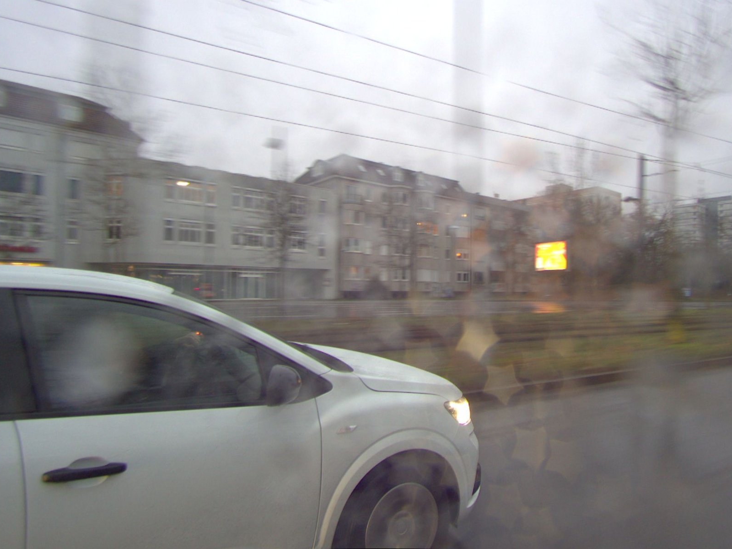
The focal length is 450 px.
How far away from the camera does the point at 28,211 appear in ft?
120

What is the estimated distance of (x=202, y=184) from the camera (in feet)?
128

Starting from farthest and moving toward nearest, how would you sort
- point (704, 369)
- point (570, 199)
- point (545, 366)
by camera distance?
1. point (570, 199)
2. point (704, 369)
3. point (545, 366)

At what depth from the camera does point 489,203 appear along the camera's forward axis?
64.5m

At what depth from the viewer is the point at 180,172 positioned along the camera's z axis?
38.0 metres

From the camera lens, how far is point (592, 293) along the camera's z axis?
44838 mm

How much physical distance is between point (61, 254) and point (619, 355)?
138 ft

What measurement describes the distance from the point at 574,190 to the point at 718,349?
15.2 meters

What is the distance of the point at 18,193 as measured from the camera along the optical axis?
3617 centimetres

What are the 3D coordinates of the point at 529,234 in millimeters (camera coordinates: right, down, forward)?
(20793, -4943, 56460)

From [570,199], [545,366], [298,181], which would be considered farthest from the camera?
[298,181]

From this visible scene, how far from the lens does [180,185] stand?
38.0 meters

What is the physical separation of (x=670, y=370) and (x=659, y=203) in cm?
395

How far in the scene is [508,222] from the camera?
4046 cm

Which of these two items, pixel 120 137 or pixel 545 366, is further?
pixel 545 366

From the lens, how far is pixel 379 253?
52367mm

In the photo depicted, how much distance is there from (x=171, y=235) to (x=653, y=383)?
3728cm

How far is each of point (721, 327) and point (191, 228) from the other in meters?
36.3

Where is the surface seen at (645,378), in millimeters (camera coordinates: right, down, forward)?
(4356, 1553, 6813)

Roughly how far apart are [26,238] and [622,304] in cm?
4201

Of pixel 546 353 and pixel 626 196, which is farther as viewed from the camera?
pixel 626 196

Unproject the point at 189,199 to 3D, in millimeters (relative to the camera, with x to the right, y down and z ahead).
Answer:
(-14737, -6078, 38476)

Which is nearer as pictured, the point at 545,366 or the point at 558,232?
the point at 545,366
